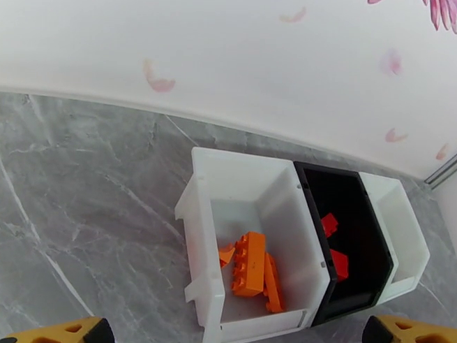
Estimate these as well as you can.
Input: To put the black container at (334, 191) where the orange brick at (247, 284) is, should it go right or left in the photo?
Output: Left.
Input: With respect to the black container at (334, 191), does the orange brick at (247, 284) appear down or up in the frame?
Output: Down.
